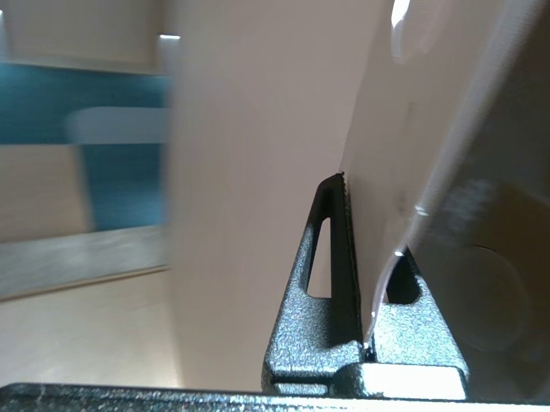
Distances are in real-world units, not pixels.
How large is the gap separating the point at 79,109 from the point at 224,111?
206.0 cm

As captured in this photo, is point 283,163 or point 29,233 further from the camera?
point 29,233

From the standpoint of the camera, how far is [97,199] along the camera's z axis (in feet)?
5.172

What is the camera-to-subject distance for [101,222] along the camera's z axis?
1465 millimetres

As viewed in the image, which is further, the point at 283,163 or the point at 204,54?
the point at 204,54

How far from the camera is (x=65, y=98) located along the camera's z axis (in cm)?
229.7

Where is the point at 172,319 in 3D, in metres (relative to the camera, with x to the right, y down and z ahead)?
(-0.296, 0.332, 1.102)

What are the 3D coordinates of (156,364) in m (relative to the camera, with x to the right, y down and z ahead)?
(-0.316, 0.428, 1.023)

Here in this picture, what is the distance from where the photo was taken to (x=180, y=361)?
3.149 ft

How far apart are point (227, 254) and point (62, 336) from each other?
798 millimetres

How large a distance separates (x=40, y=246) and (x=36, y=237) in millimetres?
88

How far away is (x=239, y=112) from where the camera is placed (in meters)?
0.428

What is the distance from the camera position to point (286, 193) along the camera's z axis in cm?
32.4

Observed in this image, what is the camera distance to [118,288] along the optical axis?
3.963 ft

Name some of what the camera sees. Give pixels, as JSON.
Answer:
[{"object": "sign", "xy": [395, 143]}]

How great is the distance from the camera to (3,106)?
206.3 centimetres

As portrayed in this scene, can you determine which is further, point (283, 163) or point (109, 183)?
point (109, 183)

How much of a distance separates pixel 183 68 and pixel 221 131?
11.16 inches
